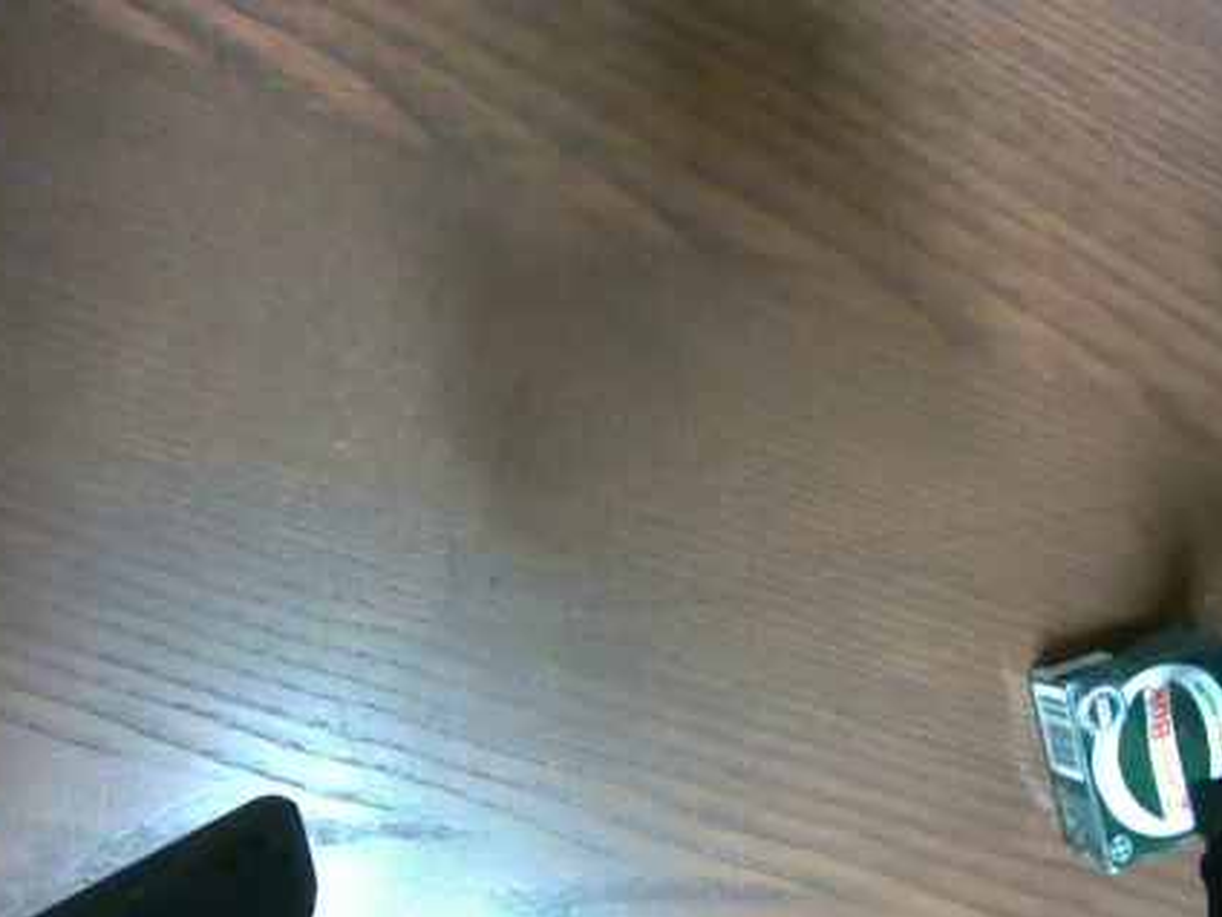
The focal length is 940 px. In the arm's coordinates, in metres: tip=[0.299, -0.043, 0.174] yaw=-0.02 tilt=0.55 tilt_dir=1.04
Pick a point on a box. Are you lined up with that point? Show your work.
Box: at (1142, 731)
Where the gripper would land: (562, 649)
Gap right in the image ≈ 0.180 m
Gap up in the image ≈ -0.028 m
Image right, in the arm's axes = (cos(yaw), sin(yaw)) = (cos(-0.02), sin(-0.02)) = (1.000, -0.020)
Image up, in the arm's axes = (-sin(yaw), cos(yaw)) = (0.020, 1.000)
Move = gap right · image right + gap up · image up = 0.180 · (1.000, -0.020) + (-0.028) · (0.020, 1.000) = (0.179, -0.032) m
Goal = tip + move = (0.299, -0.043) + (0.179, -0.032) = (0.478, -0.075) m
Distance to move = √(0.179² + (-0.032)²) = 0.182 m
Lined up (within 0.02 m)? 0.182 ≥ 0.02, so no
